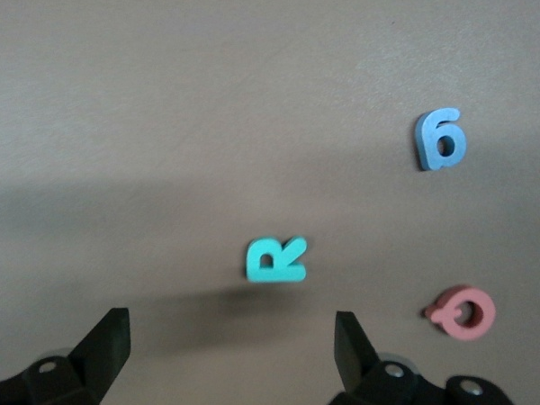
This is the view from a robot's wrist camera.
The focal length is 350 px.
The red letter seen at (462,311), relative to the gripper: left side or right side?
right
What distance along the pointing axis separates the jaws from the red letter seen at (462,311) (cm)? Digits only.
4.7
